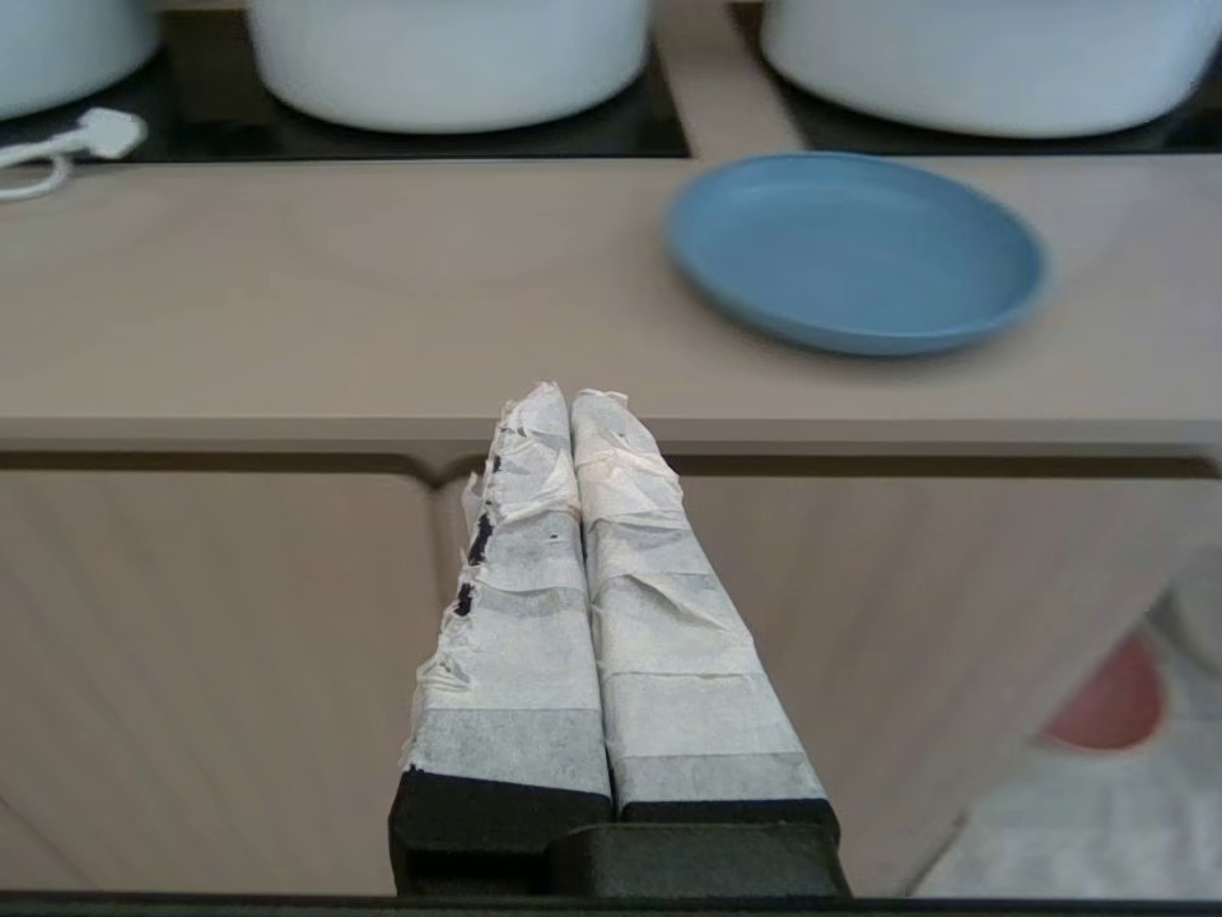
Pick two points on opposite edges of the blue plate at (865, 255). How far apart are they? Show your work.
Actual span ≈ 19.3 cm
Edges: (669, 223), (1040, 285)
Apparent span = √((1040 - 669)² + (285 - 223)²) = 376 px
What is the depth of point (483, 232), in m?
0.515
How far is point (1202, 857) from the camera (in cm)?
75.0
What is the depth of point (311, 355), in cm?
43.6
